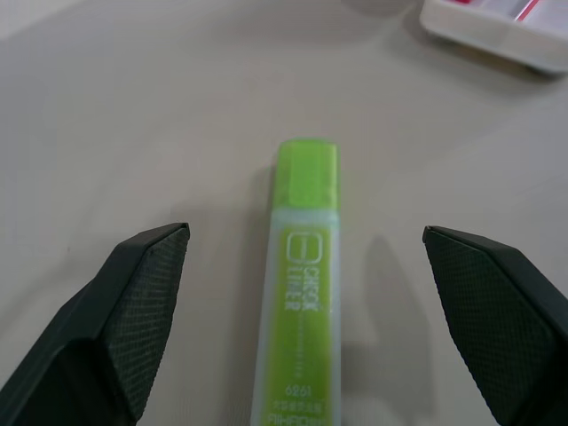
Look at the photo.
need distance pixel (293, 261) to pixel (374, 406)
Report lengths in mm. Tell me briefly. Roughly 51mm in a straight line.
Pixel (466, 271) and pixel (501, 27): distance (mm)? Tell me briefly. roughly 152mm
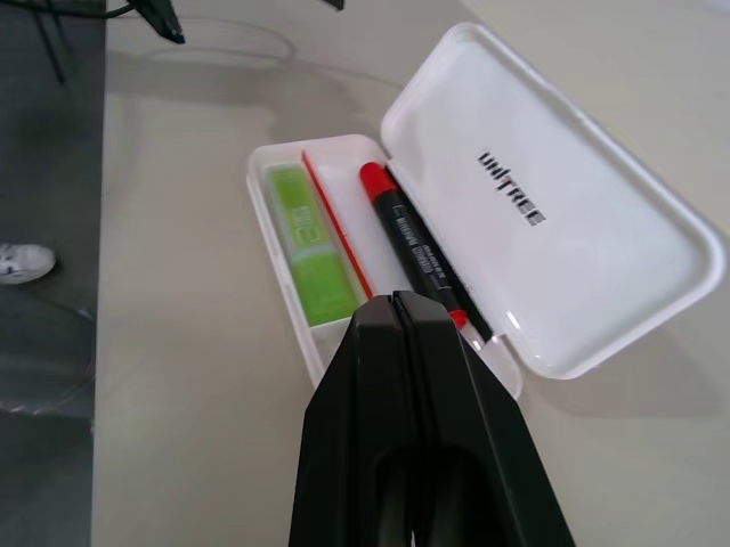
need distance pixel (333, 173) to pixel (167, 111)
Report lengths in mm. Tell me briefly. Roughly 128mm in a straight line.
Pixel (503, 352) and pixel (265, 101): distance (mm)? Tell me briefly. roughly 243mm
